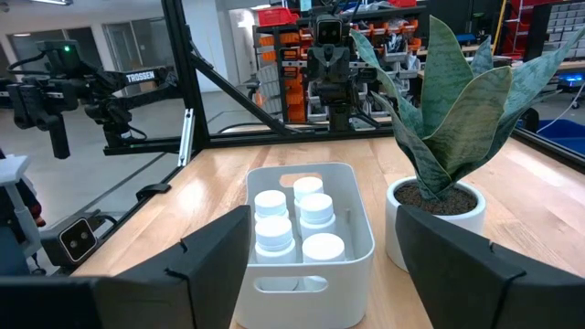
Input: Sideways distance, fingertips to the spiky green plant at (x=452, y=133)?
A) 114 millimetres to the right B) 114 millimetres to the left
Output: A
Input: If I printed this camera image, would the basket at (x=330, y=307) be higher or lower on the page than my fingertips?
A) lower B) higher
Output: A
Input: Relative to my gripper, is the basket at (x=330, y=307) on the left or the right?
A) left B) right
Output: B
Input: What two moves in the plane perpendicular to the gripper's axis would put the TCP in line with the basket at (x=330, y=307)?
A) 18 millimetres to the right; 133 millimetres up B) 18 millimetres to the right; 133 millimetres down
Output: B
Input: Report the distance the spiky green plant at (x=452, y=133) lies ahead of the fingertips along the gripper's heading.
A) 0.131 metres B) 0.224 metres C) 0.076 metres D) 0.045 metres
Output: A
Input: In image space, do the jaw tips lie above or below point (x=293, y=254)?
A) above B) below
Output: A
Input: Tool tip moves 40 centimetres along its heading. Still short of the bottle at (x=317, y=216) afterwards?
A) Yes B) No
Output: B
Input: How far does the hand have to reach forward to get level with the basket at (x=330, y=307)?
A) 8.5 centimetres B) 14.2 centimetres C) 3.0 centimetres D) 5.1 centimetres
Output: A
